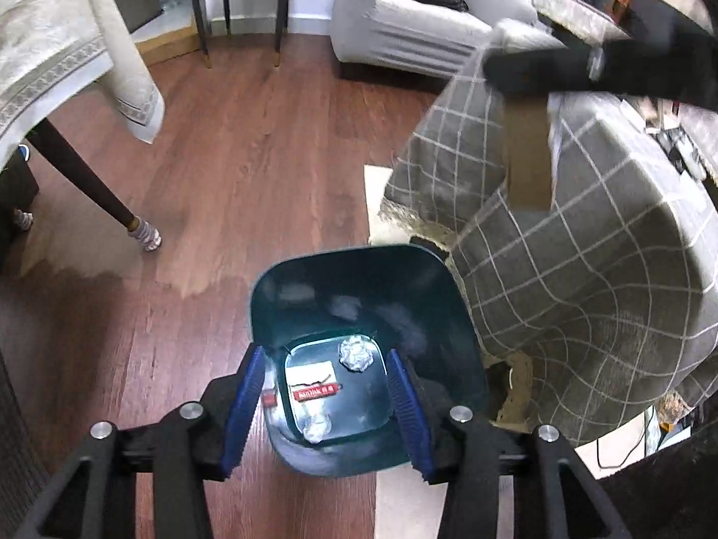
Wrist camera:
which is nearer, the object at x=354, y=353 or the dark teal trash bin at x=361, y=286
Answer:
The dark teal trash bin
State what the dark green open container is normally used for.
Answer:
It is normally used for holding trash.
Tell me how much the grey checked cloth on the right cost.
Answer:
The photo can't show what the cloth cost, so I can't tell.
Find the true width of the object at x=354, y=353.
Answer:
About 0.066m
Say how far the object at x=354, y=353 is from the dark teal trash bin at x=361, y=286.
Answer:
About 0.173m
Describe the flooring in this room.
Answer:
The floor is reddish-brown and looks like wood planks.
